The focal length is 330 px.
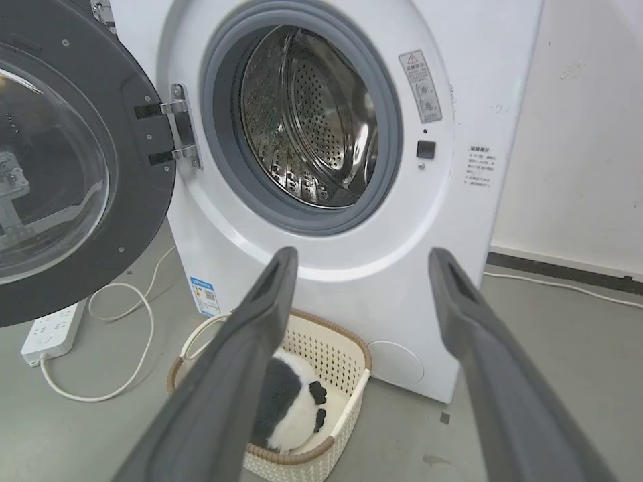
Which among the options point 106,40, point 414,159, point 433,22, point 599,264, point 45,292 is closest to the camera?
point 433,22

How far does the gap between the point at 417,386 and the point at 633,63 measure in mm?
813

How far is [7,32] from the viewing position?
39.7 cm

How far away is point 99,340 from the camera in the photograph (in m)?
0.84

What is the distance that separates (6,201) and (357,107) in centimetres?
66.2

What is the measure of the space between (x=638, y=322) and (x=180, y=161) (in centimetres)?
110.9

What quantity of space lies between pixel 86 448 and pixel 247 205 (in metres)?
0.52

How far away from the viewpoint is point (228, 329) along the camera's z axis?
0.276 feet

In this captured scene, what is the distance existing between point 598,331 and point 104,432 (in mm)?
1081

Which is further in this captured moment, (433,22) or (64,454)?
(64,454)

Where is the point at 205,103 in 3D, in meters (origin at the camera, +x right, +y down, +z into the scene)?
(-0.186, -0.222, 0.546)

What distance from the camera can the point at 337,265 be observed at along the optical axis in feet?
1.85

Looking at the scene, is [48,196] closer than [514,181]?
Yes

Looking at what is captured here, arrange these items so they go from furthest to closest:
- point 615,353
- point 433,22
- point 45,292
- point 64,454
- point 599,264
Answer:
1. point 599,264
2. point 615,353
3. point 64,454
4. point 45,292
5. point 433,22

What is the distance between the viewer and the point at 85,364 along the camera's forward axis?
776mm

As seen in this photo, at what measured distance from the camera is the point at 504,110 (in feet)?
1.07

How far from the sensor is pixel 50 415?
67.1cm

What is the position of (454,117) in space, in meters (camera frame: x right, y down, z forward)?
(0.148, -0.139, 0.355)

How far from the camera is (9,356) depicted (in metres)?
0.82

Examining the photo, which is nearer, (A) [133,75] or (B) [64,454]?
(A) [133,75]

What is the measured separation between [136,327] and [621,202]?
1257 millimetres

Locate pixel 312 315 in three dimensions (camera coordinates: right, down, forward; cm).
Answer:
(-1.6, 14.1, 63.5)

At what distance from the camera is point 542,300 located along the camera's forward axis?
84.2 cm
